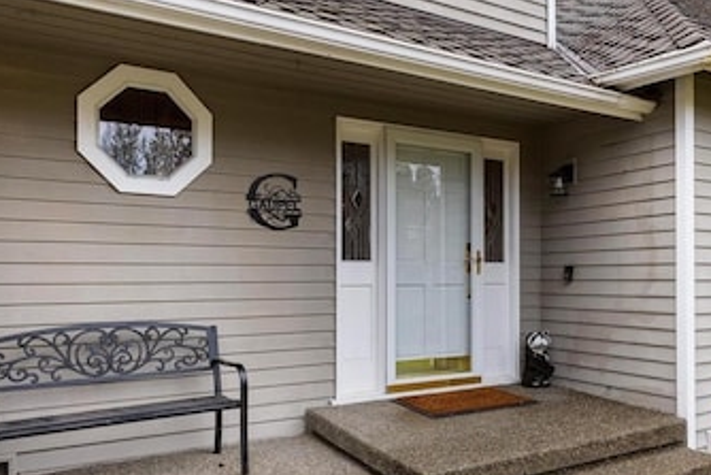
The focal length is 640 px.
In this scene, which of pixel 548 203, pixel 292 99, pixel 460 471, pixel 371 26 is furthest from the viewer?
pixel 548 203

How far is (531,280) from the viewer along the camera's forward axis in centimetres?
546

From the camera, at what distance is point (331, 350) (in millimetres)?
4601

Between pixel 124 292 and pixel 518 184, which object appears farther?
pixel 518 184

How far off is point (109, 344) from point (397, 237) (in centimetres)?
213

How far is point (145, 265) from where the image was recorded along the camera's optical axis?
4.08 metres

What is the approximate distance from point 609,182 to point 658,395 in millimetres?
1651

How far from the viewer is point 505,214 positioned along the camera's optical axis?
544cm

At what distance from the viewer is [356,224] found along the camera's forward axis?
189 inches

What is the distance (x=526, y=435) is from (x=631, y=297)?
1.50 metres

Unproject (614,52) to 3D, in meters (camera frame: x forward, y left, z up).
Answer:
(4.72, -1.97, 1.40)

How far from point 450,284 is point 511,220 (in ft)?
2.73

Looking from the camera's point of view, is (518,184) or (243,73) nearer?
(243,73)

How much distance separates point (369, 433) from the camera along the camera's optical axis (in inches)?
153

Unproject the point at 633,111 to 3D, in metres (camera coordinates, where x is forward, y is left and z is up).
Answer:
(4.46, -2.02, 0.91)

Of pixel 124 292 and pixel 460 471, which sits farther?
pixel 124 292

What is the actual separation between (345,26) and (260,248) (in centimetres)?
157

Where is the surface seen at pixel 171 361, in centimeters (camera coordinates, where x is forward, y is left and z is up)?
(406, 111, -77)

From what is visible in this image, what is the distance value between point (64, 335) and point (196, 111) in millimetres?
1546

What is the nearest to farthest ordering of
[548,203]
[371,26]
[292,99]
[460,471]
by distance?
[460,471], [371,26], [292,99], [548,203]

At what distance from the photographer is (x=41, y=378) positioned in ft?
12.3

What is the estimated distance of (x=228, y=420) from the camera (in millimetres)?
4344

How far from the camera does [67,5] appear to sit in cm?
314
